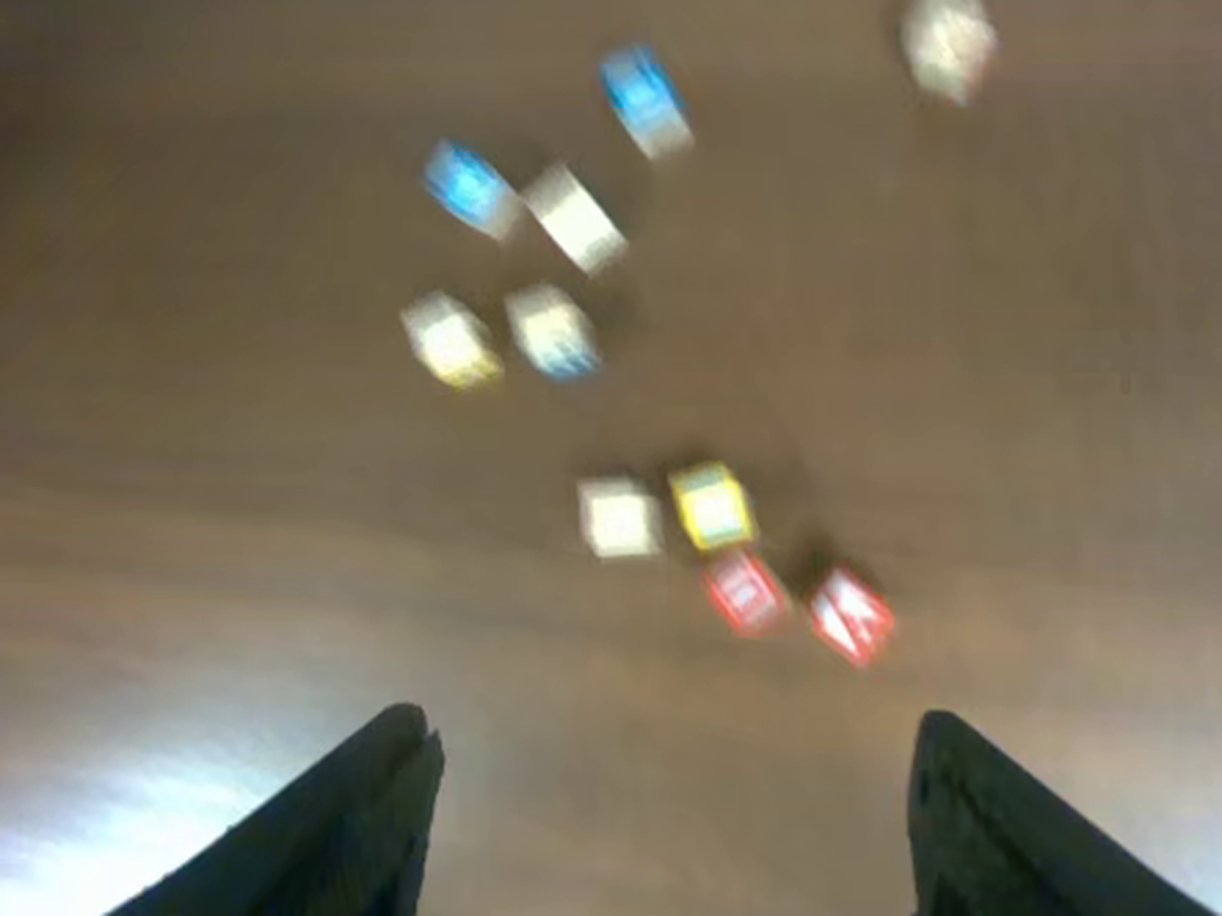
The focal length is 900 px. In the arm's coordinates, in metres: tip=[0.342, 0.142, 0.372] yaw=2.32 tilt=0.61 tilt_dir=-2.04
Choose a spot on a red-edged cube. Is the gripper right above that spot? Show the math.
Red-edged cube: at (853, 619)
Where the gripper would land: (838, 594)
Error right in the picture ≈ 0.007 m
Error up in the picture ≈ -0.012 m
Picture right, in the arm's axes = (cos(yaw), sin(yaw)) = (cos(2.32), sin(2.32)) = (-0.681, 0.732)
Picture up, in the arm's axes = (-sin(yaw), cos(yaw)) = (-0.732, -0.681)
Move = error right × picture right + error up × picture up = 0.007 × (-0.681, 0.732) + (-0.012) × (-0.732, -0.681) = (0.004, 0.013) m
Goal = tip + move = (0.342, 0.142) + (0.004, 0.013) = (0.346, 0.155) m
Distance to move = √(0.004² + 0.013²) = 0.014 m
Lined up (within 0.02 m)? 0.014 < 0.02, so yes
